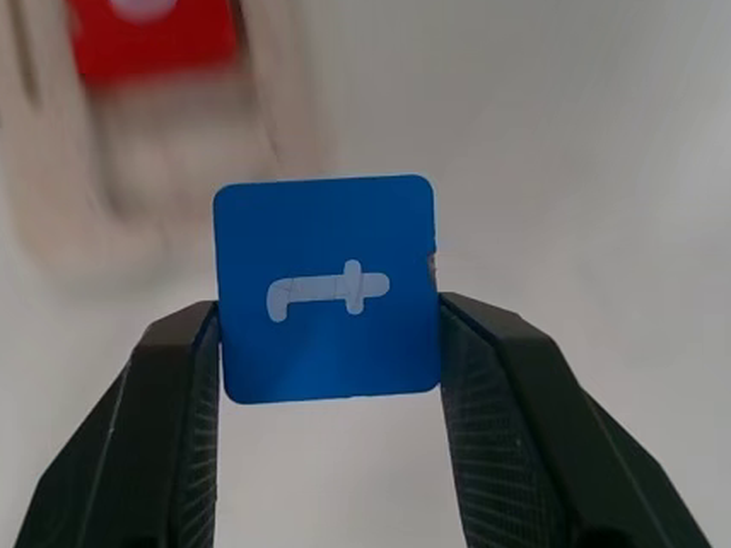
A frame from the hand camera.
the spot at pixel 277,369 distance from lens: 95 millimeters
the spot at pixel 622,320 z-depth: 157 millimeters
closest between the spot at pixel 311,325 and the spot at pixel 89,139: the spot at pixel 311,325
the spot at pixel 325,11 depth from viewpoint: 151 millimeters
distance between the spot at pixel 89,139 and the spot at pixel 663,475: 128 millimeters
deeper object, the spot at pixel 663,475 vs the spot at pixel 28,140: the spot at pixel 28,140
